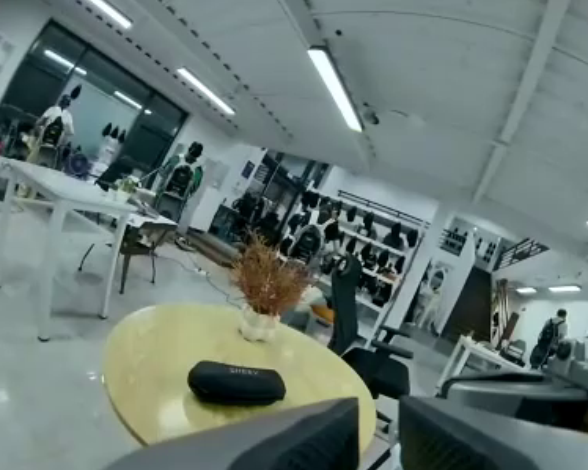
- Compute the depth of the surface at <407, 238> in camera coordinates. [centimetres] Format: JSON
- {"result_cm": 288.8}
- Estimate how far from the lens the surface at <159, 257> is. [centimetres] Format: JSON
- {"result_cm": 342.8}
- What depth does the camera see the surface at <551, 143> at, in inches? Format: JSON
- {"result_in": 52.6}
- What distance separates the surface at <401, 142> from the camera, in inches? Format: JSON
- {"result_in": 120.8}
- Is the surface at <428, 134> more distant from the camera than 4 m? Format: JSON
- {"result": false}
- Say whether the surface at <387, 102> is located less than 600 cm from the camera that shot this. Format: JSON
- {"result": true}
